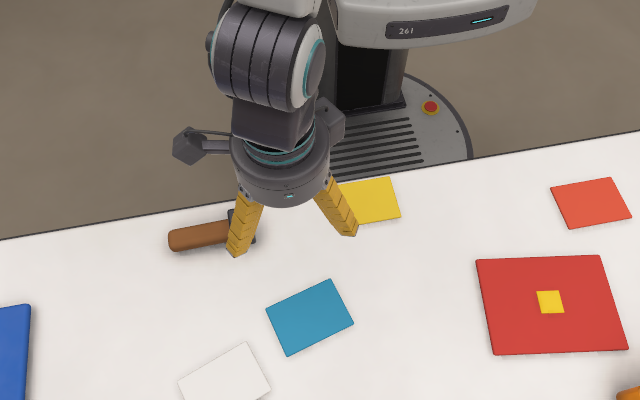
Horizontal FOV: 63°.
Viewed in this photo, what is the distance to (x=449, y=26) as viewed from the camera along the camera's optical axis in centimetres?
74.4

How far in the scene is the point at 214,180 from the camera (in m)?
1.554

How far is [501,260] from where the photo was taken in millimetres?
656

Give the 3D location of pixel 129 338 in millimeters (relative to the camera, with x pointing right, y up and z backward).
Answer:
(-227, -165, -618)

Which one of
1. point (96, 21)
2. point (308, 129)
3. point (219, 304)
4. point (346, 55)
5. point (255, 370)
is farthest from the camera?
point (96, 21)

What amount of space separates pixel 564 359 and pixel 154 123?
4.580 feet

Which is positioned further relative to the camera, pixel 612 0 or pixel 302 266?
pixel 612 0

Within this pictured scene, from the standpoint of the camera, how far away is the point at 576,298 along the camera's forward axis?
24.89 inches

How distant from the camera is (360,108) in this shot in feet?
4.414

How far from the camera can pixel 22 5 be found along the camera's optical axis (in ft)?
6.263

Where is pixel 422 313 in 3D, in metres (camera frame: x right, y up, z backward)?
(0.125, -0.138, -0.630)

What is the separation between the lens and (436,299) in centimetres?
63.9

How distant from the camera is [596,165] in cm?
72.8

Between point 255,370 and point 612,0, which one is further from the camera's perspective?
point 612,0

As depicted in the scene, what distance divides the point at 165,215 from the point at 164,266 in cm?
7.3

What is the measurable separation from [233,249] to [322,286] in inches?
6.05

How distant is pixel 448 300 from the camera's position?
0.638 m

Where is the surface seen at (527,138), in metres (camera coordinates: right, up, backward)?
(0.648, 0.192, -1.619)

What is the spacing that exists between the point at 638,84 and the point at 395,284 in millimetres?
1520

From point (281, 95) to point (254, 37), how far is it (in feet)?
0.130

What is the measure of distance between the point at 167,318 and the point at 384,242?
11.30 inches

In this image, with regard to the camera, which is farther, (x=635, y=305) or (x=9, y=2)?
(x=9, y=2)

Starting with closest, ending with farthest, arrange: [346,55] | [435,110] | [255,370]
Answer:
[255,370]
[346,55]
[435,110]
